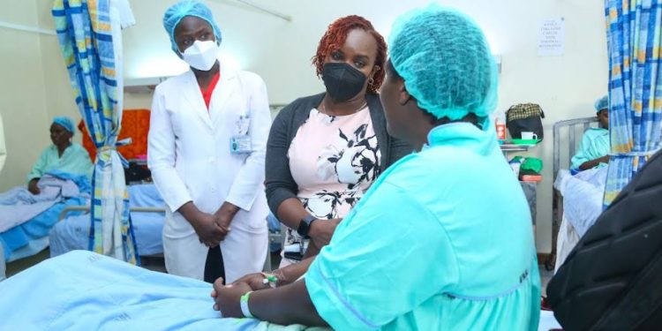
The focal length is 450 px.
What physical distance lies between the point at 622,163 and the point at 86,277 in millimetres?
2128

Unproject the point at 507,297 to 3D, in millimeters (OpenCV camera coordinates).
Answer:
(321, 240, 823)

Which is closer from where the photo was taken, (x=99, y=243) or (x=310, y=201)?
(x=310, y=201)

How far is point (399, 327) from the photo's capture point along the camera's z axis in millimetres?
800

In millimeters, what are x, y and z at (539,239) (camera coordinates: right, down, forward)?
(1926, 684, 4191)

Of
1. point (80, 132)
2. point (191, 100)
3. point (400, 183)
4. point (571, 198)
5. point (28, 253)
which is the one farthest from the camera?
point (80, 132)

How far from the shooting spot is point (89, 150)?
527cm

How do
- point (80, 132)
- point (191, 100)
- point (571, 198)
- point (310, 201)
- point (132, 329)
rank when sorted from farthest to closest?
1. point (80, 132)
2. point (571, 198)
3. point (191, 100)
4. point (310, 201)
5. point (132, 329)

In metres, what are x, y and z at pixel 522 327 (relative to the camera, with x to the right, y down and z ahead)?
(0.36, 0.31, 0.86)

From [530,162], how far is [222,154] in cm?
288

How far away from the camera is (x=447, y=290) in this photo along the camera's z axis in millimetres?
770

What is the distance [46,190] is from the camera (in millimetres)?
4512

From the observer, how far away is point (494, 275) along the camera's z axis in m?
0.78

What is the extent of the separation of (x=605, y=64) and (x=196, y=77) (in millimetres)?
3550

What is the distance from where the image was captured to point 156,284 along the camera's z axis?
1.40 meters

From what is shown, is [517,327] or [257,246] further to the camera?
[257,246]

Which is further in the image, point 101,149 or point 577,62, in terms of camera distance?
point 577,62

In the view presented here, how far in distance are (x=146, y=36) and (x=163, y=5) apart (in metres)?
0.40

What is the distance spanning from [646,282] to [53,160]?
5.42 m

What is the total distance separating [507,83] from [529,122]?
46 cm

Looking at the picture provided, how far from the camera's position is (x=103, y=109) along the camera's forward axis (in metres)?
2.36

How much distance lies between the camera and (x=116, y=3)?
2.32 m

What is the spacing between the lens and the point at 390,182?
761mm
